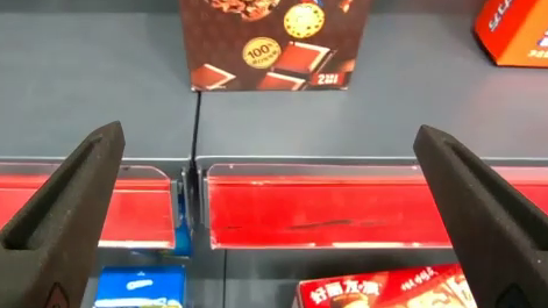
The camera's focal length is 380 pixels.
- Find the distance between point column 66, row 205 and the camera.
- ~8.4 centimeters
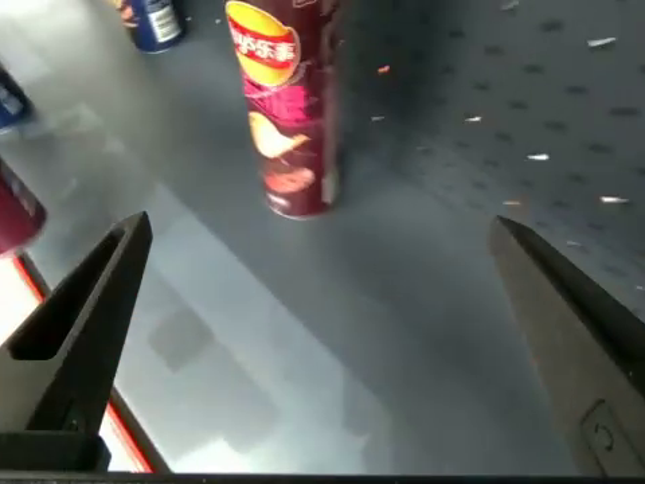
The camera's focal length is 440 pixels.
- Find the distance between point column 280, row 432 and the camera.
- ~29.8 centimeters
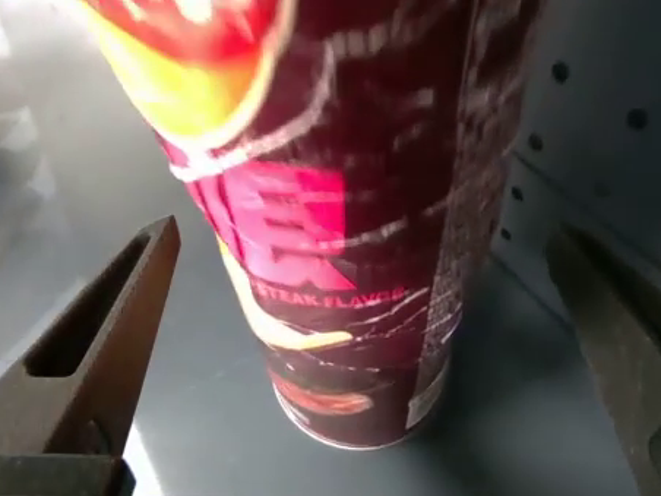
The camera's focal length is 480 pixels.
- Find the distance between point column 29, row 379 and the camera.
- ~7.5 centimeters
